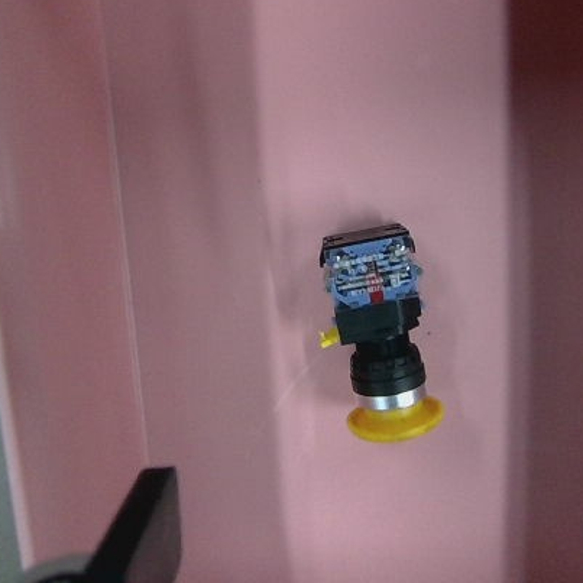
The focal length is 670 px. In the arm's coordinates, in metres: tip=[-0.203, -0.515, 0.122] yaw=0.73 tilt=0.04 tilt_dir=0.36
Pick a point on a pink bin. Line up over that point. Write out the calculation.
Pink bin: pixel (36, 252)
Spot straight below the gripper: (351, 357)
Error right in the picture: about -0.094 m
Error up in the picture: about 0.051 m
Picture right, in the arm's axes = (cos(yaw), sin(yaw)) = (cos(0.73), sin(0.73)) = (0.745, 0.667)
Picture up, in the arm's axes = (-sin(yaw), cos(yaw)) = (-0.667, 0.745)
Move = error right * picture right + error up * picture up = -0.094 * (0.745, 0.667) + 0.051 * (-0.667, 0.745) = (-0.104, -0.025) m
Goal = tip + move = (-0.203, -0.515) + (-0.104, -0.025) = (-0.307, -0.540) m
Length of the move = sqrt((-0.104)^2 + (-0.025)^2) = 0.107 m
Lined up before the move (within 0.02 m)? 0.107 >= 0.02, so no
